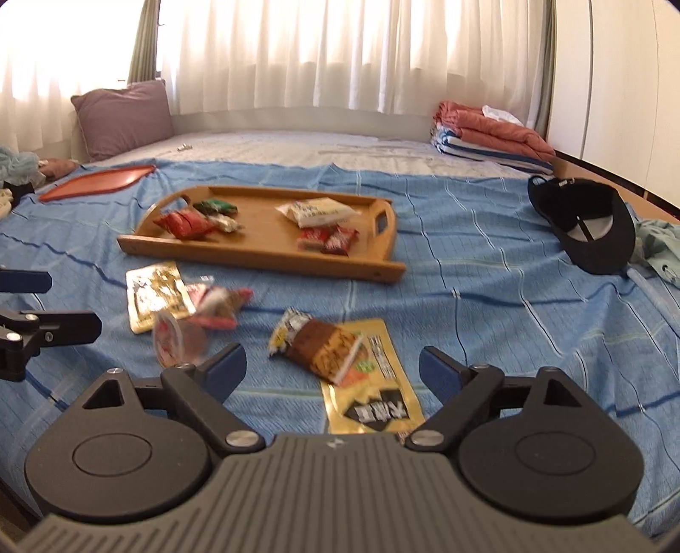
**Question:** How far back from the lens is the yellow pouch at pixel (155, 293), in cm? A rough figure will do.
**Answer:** 30 centimeters

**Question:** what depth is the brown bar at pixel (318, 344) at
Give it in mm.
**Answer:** 246 millimeters

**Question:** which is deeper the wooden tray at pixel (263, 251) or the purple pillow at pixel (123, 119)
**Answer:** the purple pillow

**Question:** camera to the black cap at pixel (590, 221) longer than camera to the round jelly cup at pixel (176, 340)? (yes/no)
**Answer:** yes

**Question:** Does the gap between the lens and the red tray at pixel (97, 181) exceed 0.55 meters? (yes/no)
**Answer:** yes

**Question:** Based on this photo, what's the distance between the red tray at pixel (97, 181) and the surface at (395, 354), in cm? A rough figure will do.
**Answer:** 98 centimeters

